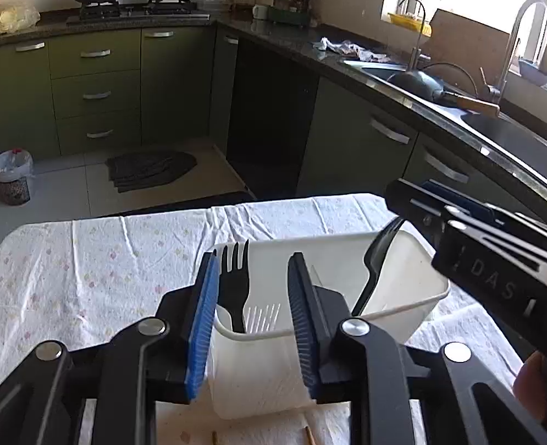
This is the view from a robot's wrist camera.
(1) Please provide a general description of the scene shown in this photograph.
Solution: The photograph shows a kitchen with dark cabinets and a dark countertop that includes a sink area. In the foreground, a white container holding utensils stands on a table covered with a light cloth. Black parts of a gripper are visible at the edges of the view.
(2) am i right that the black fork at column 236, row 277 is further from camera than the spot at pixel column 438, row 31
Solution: nope
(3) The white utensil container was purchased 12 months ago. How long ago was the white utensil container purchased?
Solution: The white utensil container was purchased 12 months ago.
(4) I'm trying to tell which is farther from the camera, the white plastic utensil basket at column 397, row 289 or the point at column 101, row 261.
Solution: the point at column 101, row 261
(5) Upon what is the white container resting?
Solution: On the cloth-covered table.
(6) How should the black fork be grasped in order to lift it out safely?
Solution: Grip it gently and lift straight up.
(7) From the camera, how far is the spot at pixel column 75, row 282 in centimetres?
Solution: approximately 32.9 cm
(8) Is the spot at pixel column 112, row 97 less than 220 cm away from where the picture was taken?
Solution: yep
